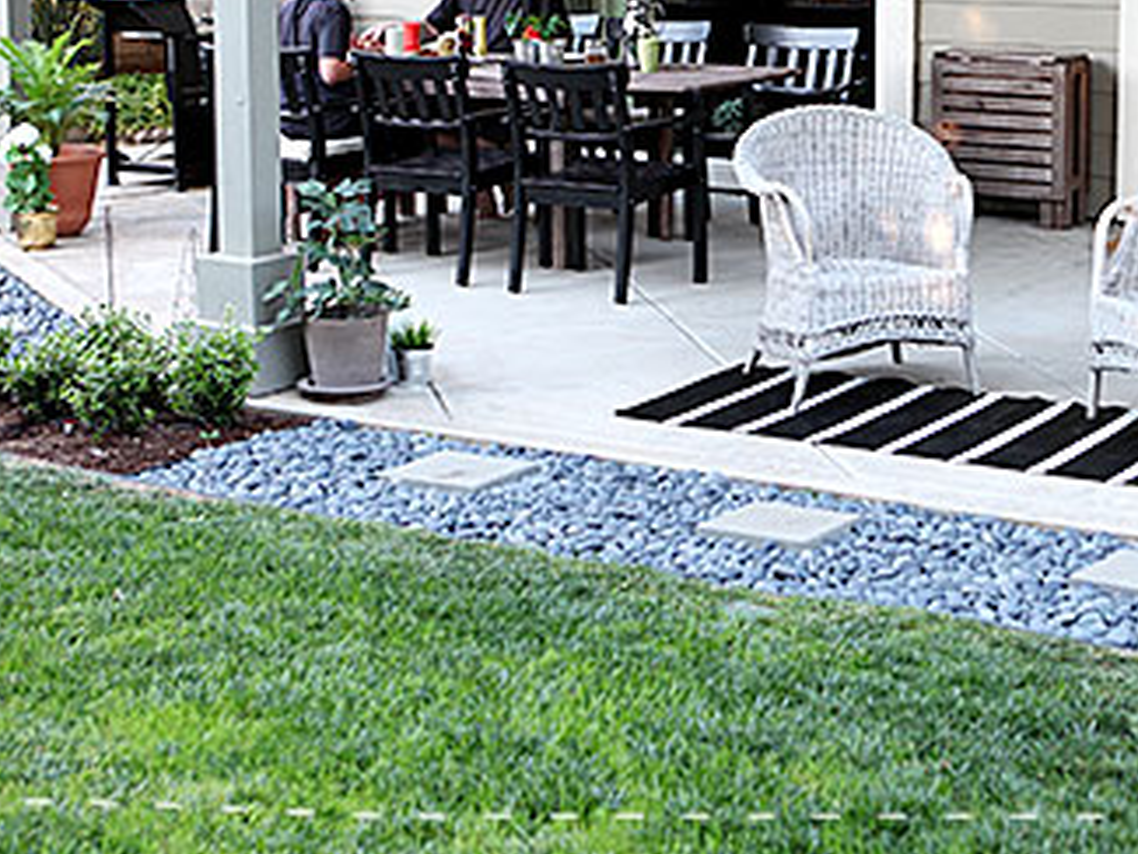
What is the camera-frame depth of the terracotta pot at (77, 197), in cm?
923.4
